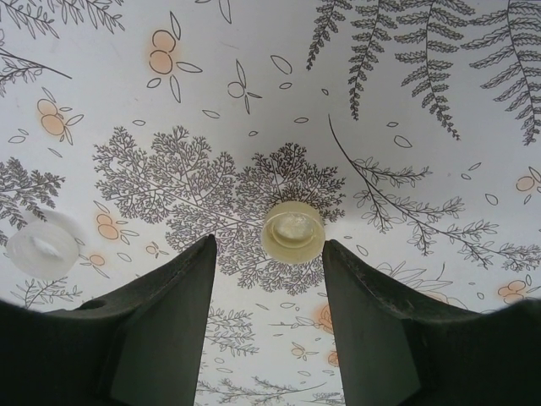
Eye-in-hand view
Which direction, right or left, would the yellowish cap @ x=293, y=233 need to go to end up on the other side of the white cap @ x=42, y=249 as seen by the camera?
left
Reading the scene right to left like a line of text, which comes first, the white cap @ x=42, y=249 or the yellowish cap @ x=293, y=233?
the yellowish cap
